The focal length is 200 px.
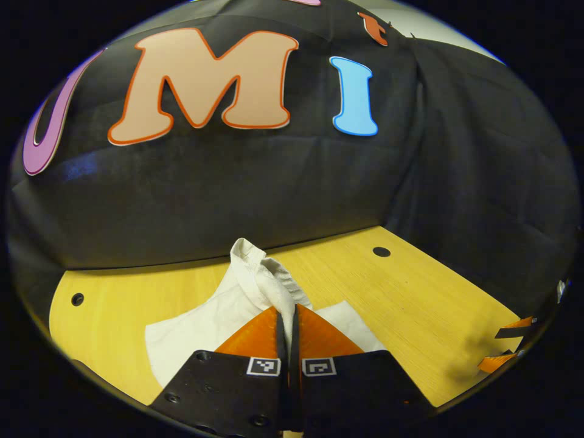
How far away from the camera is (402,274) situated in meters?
0.415

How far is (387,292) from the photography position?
36.2 cm

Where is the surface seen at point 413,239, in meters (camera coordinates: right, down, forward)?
(0.526, 0.097, 0.724)

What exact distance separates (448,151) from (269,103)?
67.1 cm

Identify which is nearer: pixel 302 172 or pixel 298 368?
pixel 298 368

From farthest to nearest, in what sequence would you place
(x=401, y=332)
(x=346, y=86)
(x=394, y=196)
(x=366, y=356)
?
(x=394, y=196)
(x=346, y=86)
(x=401, y=332)
(x=366, y=356)

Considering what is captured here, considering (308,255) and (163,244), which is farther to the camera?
(308,255)

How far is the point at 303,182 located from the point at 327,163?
0.078 m

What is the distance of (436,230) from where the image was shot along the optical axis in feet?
2.086

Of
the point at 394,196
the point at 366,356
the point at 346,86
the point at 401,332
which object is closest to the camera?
the point at 366,356

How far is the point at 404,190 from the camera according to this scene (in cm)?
63.2

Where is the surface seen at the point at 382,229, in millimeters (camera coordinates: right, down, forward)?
(325, 40, 646)

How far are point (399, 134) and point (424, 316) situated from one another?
1.887ft

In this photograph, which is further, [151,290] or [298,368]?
[151,290]

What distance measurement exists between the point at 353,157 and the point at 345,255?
290mm

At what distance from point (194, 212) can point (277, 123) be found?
0.262 metres

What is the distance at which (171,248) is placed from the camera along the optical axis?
36.6 cm

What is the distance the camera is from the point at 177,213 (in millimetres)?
338

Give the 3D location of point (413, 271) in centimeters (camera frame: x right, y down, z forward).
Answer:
(32.0, 15.5, 42.4)

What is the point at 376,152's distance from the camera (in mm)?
487

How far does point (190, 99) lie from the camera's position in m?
0.237

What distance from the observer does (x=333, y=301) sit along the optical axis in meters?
0.343

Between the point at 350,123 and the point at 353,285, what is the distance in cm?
43.3
